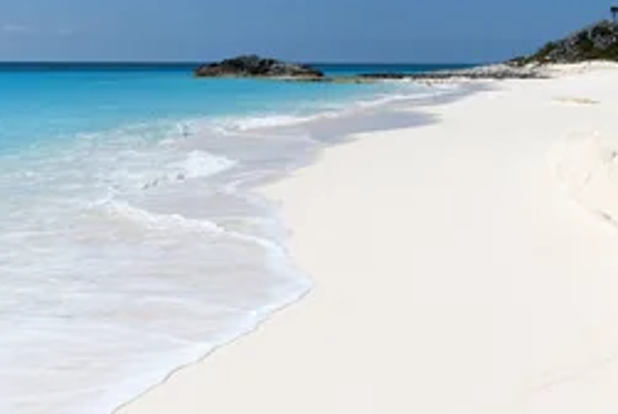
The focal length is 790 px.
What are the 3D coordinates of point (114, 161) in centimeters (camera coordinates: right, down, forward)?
(-274, -66, 1116)

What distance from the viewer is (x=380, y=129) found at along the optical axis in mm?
14474

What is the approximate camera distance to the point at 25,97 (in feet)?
112

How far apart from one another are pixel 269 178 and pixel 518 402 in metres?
6.34

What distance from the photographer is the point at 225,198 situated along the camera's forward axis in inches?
309

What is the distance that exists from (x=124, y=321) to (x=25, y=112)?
20.9m

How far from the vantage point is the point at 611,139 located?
750 centimetres

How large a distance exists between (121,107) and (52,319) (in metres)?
23.0

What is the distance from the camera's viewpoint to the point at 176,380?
338 centimetres

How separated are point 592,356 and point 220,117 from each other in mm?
18183

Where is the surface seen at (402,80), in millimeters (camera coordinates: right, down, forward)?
(6386, -8718, 53151)

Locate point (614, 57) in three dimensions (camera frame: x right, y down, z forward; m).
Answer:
(21.23, -10.40, 53.71)

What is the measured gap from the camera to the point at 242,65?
65.0m

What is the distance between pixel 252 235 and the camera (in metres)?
6.15

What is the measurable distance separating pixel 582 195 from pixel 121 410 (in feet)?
13.8

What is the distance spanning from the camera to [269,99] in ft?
102

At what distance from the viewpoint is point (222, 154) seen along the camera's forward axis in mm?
11772

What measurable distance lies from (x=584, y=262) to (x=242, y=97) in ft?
96.9
